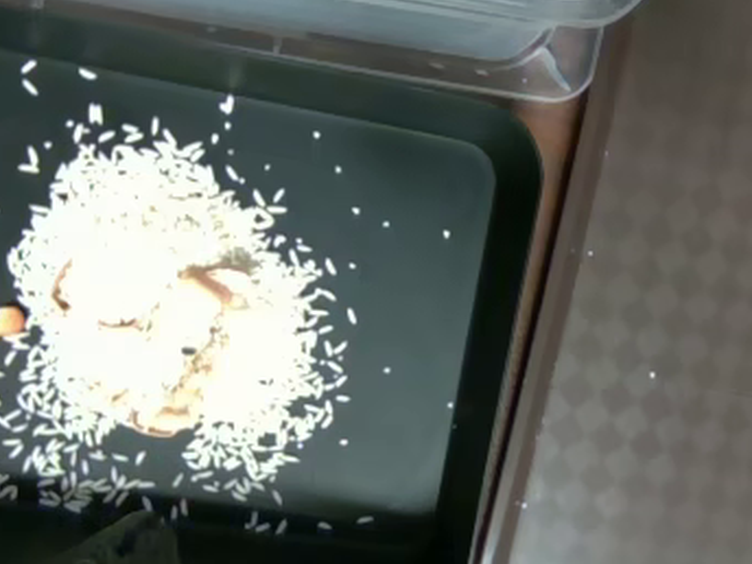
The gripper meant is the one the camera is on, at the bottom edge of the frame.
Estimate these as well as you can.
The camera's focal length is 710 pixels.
**Question:** Robot, is the black tray at column 433, row 149 under 40cm from your finger tips?
**Answer:** Yes.

